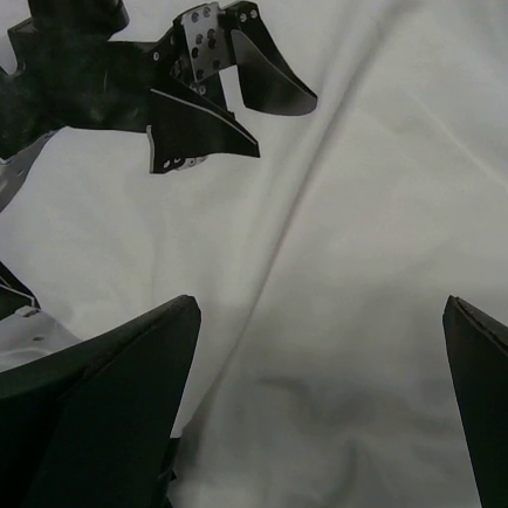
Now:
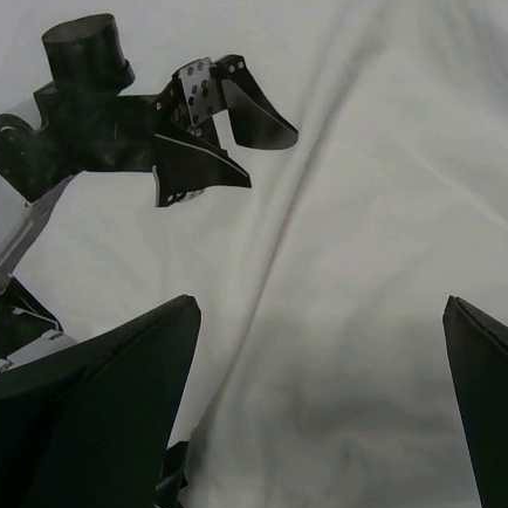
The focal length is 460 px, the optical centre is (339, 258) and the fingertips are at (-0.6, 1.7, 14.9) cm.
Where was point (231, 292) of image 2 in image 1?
[232, 275]
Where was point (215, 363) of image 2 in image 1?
[213, 353]
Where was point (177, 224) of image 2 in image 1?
[173, 193]
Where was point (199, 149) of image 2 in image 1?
[202, 109]
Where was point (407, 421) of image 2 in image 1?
[417, 422]
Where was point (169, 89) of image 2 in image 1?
[169, 37]
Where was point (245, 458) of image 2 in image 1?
[240, 455]
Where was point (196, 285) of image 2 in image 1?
[194, 265]
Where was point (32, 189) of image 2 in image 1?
[5, 143]
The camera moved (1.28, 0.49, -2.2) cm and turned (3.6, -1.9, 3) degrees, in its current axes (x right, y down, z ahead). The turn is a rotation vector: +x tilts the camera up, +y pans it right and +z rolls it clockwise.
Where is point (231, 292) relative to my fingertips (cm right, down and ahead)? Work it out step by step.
In image 1: (232, 275)
Lens distortion: small
Without the rotation = (232, 275) rotated by (-3.6, 1.9, -3) degrees = (249, 309)
Shift in x = 249 - 231 = 18 px
Pixels from centre = 249 - 339 = -90 px
Depth = (focal length · move right - pixels from centre · move ahead) / shift = (460 · 1.28 - (-90) · (-2.2)) / 18 = (588.8 - 198) / 18 = 390.8 / 18 = 21.7 cm
Right of the camera = (x - centre x) · depth / focal length = (231 - 339) · 21.7 / 460 = -5.1 cm
Down from the camera = (y - centre y) · depth / focal length = (292 - 258) · 21.7 / 460 = 1.6 cm
Offset = (right, down, depth) - fingertips = (-5.1, 1.6, 21.7) - (-0.6, 1.7, 14.9) = (-4.5, -0.1, 6.8) cm
Would closing now pinch that exact spot? no
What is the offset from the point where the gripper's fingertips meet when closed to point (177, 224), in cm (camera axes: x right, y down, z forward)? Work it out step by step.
In image 1: (173, 193)
Lens distortion: small
Without the rotation = (173, 193) rotated by (-3.6, 1.9, -3) degrees = (189, 231)
Shift in x = 189 - 177 = 12 px
Pixels from centre = 189 - 339 = -150 px
Depth = (focal length · move right - pixels from centre · move ahead) / shift = (460 · 1.28 - (-150) · (-2.2)) / 12 = (588.8 - 330) / 12 = 258.8 / 12 = 21.6 cm
Right of the camera = (x - centre x) · depth / focal length = (177 - 339) · 21.6 / 460 = -7.6 cm
Down from the camera = (y - centre y) · depth / focal length = (224 - 258) · 21.6 / 460 = -1.6 cm
Offset = (right, down, depth) - fingertips = (-7.6, -1.6, 21.6) - (-0.6, 1.7, 14.9) = (-7.0, -3.3, 6.7) cm
Would closing now pinch that exact spot? no
